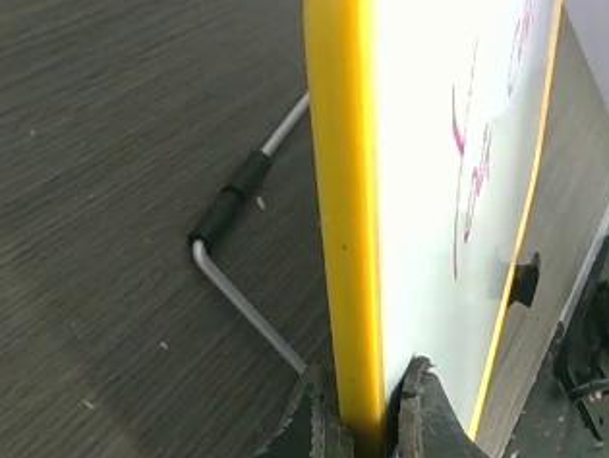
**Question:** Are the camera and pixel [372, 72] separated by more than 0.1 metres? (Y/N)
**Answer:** N

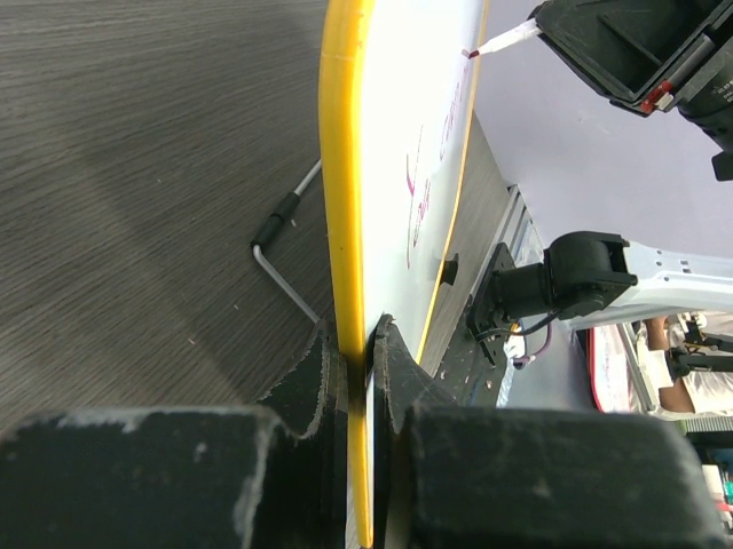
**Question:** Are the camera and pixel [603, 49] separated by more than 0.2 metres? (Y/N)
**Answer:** Y

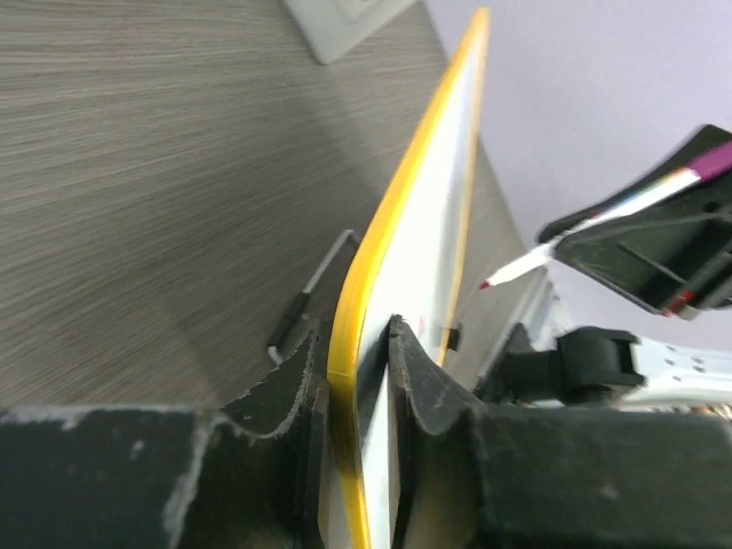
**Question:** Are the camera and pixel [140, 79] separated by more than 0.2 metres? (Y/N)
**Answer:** Y

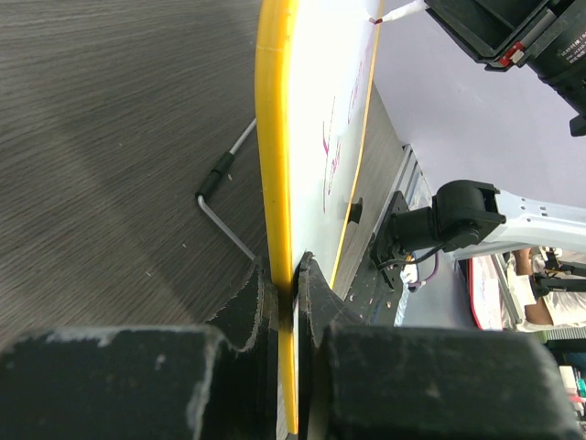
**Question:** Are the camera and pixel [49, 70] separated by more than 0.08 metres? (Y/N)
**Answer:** Y

